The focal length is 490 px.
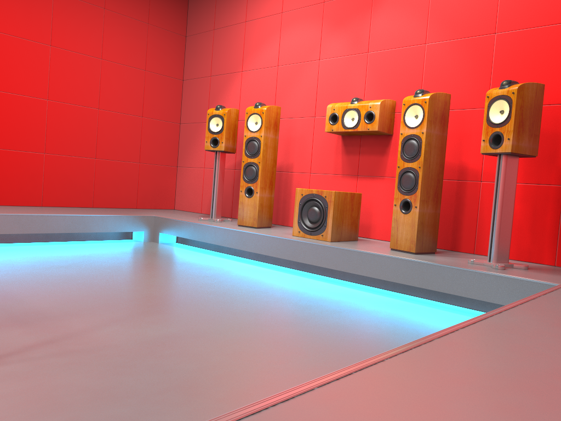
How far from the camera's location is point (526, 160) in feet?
10.3

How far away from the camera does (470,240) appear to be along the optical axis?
336 centimetres

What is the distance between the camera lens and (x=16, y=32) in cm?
429

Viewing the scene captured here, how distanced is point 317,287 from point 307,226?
0.64 meters

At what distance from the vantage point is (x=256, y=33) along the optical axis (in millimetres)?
4826

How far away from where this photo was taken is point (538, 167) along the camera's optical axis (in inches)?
121

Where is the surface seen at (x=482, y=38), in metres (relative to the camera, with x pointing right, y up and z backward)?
(1.39, 1.18, -3.33)

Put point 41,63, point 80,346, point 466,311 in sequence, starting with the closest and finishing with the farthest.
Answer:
point 80,346 → point 466,311 → point 41,63

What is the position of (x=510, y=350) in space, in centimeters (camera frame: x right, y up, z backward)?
(57, -34, -119)

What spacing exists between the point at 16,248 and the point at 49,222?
0.32 metres

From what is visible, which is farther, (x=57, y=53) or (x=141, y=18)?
(x=141, y=18)

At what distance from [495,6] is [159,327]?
2985mm

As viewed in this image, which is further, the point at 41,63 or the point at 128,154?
the point at 128,154

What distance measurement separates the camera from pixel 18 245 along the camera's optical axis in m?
3.75

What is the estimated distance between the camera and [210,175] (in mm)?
5267

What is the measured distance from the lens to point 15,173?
14.4 ft

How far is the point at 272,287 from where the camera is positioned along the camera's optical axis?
2.94 metres

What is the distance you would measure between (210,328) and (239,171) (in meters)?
3.06

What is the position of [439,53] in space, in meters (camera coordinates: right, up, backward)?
(1.16, 1.14, -3.54)

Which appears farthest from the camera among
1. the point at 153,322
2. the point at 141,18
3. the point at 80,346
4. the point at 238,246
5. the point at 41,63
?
the point at 141,18

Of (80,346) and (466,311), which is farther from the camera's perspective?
(466,311)

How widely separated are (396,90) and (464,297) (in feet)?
5.70

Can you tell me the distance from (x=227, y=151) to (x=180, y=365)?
2995 millimetres
